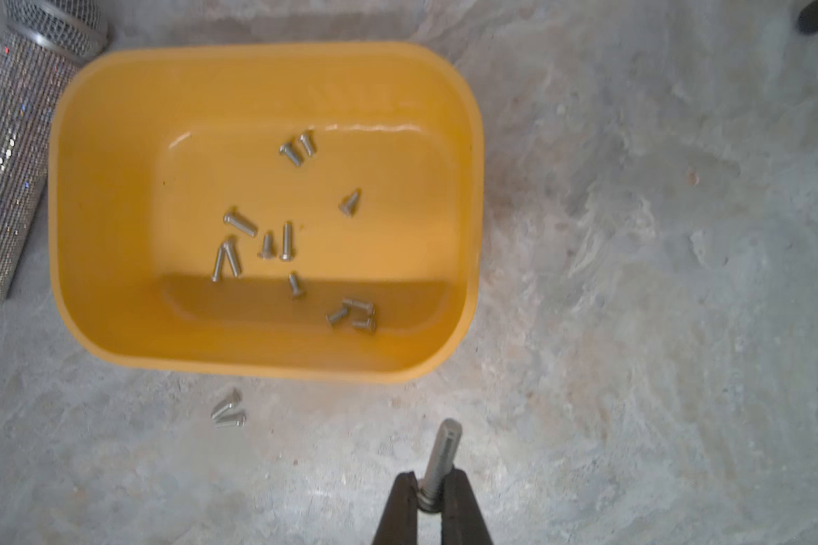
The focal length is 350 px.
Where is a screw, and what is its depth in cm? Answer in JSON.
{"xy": [449, 435], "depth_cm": 9.0}
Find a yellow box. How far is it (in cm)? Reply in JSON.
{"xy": [175, 124], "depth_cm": 25.2}
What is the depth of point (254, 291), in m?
0.264
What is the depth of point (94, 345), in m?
0.207
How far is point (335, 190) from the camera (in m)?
0.254
